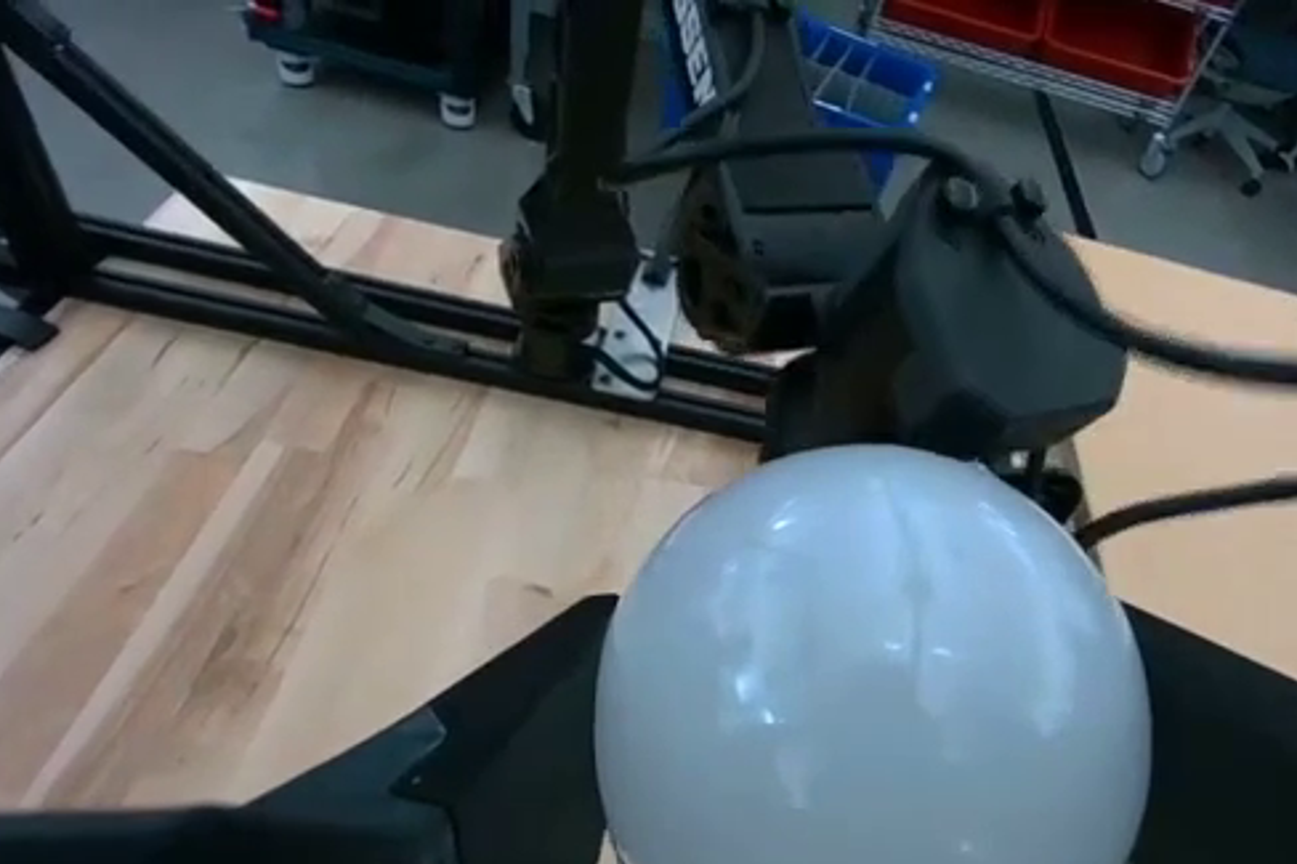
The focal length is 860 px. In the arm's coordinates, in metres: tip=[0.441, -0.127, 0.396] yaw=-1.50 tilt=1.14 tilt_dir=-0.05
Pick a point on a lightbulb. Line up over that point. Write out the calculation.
Lightbulb: at (875, 697)
Spot straight below the gripper: (852, 629)
Error right in the image: about -0.006 m, after correcting for the viewing angle (in raw pixels, the point is right of the landing spot)
Error up in the image: about -0.022 m
Image right, in the arm's axes = (cos(yaw), sin(yaw)) = (cos(-1.50), sin(-1.50)) = (0.071, -0.997)
Image up, in the arm's axes = (-sin(yaw), cos(yaw)) = (0.997, 0.071)
Move = error right * image right + error up * image up = -0.006 * (0.071, -0.997) + (-0.022) * (0.997, 0.071) = (-0.022, 0.004) m
Goal = tip + move = (0.441, -0.127) + (-0.022, 0.004) = (0.419, -0.123) m
Distance to move = sqrt((-0.022)^2 + 0.004^2) = 0.022 m
Lined up already (within 0.02 m)? 0.022 >= 0.02, so no
